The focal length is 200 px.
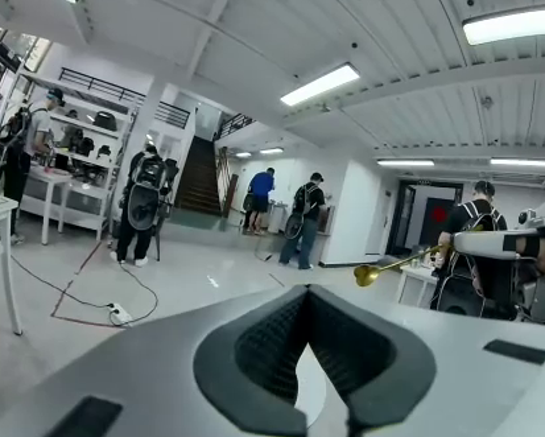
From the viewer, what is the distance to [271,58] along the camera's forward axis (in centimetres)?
211.0

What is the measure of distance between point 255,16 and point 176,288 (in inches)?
117.26

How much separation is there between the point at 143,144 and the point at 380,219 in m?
5.537

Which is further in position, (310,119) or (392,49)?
(310,119)

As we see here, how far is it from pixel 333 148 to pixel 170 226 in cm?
370.0

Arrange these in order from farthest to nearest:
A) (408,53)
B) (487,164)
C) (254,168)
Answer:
(254,168) > (487,164) > (408,53)

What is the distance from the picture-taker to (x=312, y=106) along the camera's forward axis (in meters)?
3.070

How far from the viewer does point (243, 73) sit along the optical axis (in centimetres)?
261.7

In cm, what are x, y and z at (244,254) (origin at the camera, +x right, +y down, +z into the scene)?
(-54.0, 69.2, 390.9)

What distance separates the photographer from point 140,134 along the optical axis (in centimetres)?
281.8

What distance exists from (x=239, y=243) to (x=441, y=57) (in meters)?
4.312

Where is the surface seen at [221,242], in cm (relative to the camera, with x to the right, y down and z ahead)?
(-101.8, 47.5, 398.0)

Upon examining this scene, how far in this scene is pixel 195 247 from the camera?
355.1cm

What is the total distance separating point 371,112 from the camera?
2.673m

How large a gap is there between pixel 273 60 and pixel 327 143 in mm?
2600

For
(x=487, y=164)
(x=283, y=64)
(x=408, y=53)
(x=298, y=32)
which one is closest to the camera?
(x=408, y=53)

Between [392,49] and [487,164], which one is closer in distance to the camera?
[392,49]

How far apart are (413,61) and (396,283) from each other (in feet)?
13.189

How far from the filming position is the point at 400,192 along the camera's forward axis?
4.969 meters

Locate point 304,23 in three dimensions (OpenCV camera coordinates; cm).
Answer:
(23.4, -190.5, 138.4)

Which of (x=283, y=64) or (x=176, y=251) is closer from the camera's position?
(x=283, y=64)

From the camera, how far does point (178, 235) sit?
3.574 metres

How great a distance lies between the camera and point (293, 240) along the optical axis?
364.9 centimetres
